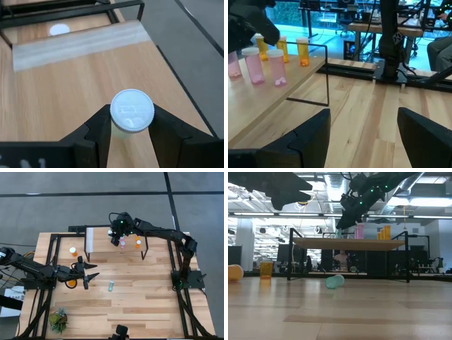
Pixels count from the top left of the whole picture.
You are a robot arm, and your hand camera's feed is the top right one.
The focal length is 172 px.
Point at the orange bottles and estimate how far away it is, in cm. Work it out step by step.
Location: (303, 51)
Endpoints: (302, 37), (303, 66)
Span in the image = sqrt((303 - 302)^2 + (66 - 37)^2) = 29 px
Real span ≈ 6.3 cm
Depth = focal length * real span / span in the image = 172 * 6.3 / 29 = 37.4 cm
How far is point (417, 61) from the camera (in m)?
2.937
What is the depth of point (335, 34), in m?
4.137
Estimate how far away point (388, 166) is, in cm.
33.6
